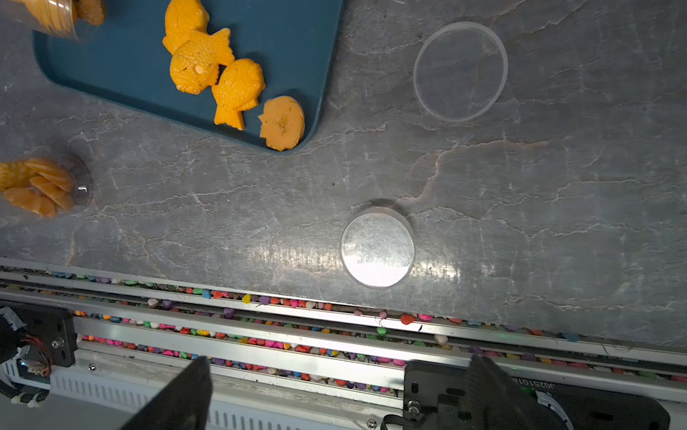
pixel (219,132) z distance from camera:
27.5 centimeters
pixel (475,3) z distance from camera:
21.8 centimeters
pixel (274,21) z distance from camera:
24.8 centimeters
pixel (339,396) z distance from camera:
31.0 centimeters
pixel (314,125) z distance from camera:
24.5 centimeters
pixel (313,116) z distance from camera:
25.5 centimeters
